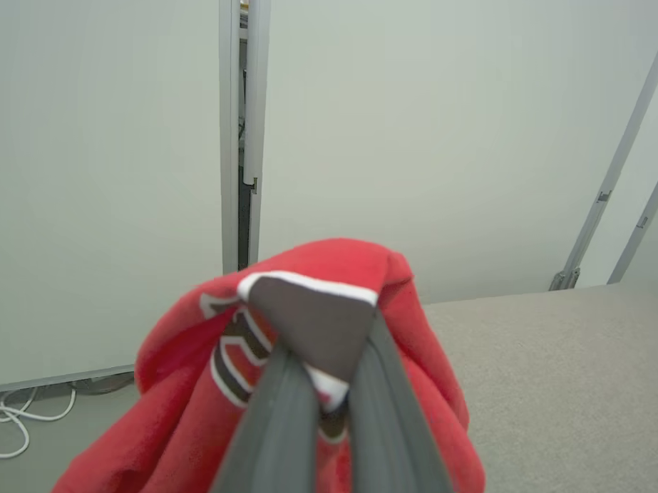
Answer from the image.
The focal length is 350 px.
which nearer pixel [142, 24] or pixel [562, 276]: pixel [142, 24]
which nearer pixel [24, 151] or pixel [614, 189]: pixel [24, 151]
which nearer pixel [430, 51] or pixel [160, 111]: pixel [160, 111]
camera depth of pixel [277, 11] (metres): 0.550
real distance pixel [430, 51] to pixel [24, 151] (metres): 0.717
